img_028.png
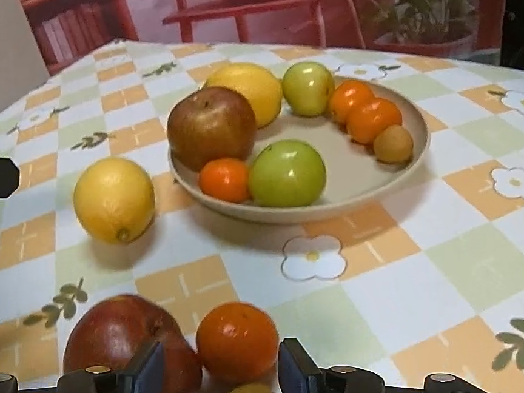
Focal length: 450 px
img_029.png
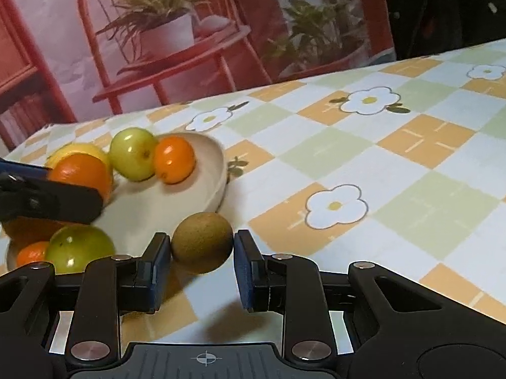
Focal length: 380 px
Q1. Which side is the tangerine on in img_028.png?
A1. right

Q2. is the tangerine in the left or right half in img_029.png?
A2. left

